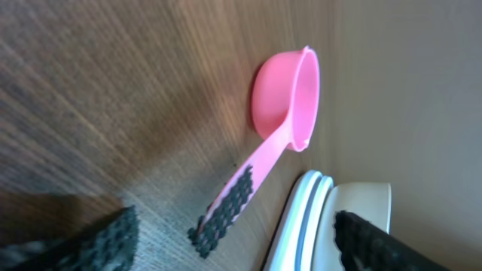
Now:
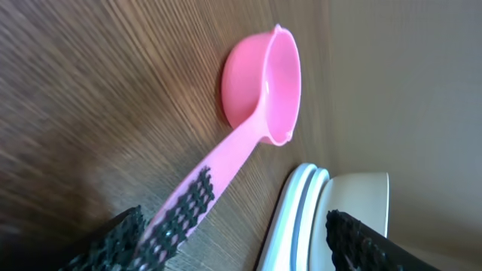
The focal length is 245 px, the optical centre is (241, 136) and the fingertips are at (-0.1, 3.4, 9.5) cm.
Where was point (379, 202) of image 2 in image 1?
[381, 212]
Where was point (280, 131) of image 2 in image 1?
[300, 138]
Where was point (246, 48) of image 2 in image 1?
[277, 65]
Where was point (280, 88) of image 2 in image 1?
[301, 100]
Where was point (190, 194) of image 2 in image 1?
[237, 187]
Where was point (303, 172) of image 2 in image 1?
[310, 179]
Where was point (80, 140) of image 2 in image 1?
[153, 136]
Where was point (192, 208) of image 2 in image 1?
[237, 198]
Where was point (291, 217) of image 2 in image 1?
[298, 220]
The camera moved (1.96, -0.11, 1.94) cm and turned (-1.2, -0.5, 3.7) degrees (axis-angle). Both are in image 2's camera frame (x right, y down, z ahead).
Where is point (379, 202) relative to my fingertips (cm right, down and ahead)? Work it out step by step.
Same point in image 1: (381, 212)
Lens distortion: small
With the camera's turn undone = (381, 212) rotated by (1.2, 0.5, -3.7) degrees = (387, 198)
Parallax in x = 387 − 379 = 8 px, too small to triangulate
Estimated depth ≈ 22.5 cm
Right of the camera ≈ 12.8 cm
Down from the camera ≈ 6.2 cm
From the fingertips = (right, down, depth) − fingertips = (12.8, 6.2, 22.5) − (-0.1, 3.4, 9.5) = (12.9, 2.8, 13.0) cm
Between the fingers? no
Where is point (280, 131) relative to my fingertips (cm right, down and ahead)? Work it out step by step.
Same point in image 1: (300, 138)
Lens distortion: small
With the camera's turn undone = (300, 138) rotated by (1.2, 0.5, -3.7) degrees = (302, 129)
Parallax in x = 302 − 280 = 22 px
Pixels from centre = 302 − 241 = 61 px
Depth = (focal length × move right − pixels from centre × move ahead) ÷ parallax = (245 × 1.96 − 61 × 1.94) ÷ 22 = (480.2 − 118.34) ÷ 22 = 361.86 ÷ 22 = 16.4 cm
Right of the camera = (x − centre x) × depth ÷ focal length = (280 − 241) × 16.4 ÷ 245 = 2.6 cm
Down from the camera = (y − centre y) × depth ÷ focal length = (131 − 136) × 16.4 ÷ 245 = -0.3 cm
From the fingertips = (right, down, depth) − fingertips = (2.6, -0.3, 16.4) − (-0.1, 3.4, 9.5) = (2.7, -3.7, 6.9) cm
Between the fingers? no
